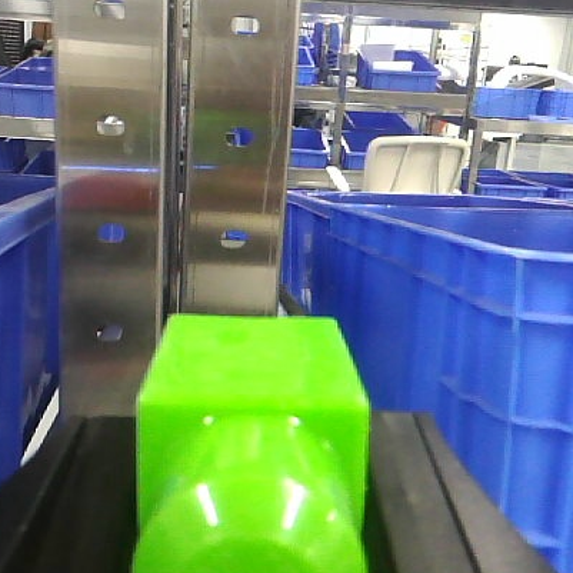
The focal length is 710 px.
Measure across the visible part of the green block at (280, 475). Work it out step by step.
Physical size ≈ 2.9 cm
Edges: (138, 473), (366, 477)
Apparent size = √((366 − 138)² + (477 − 473)²) = 228 px
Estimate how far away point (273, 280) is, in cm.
32.9
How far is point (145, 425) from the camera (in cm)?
9.1
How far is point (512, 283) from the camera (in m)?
0.320
